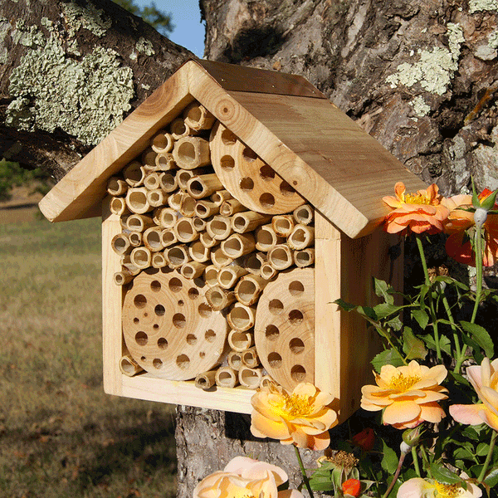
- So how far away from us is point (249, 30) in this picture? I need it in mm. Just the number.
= 896
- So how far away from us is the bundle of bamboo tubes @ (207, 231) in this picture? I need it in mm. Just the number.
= 680
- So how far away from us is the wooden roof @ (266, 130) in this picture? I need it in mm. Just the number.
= 621
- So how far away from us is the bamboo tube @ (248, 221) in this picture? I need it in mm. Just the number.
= 652
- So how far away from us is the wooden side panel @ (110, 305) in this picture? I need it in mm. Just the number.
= 740
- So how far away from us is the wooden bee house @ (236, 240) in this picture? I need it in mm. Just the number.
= 669
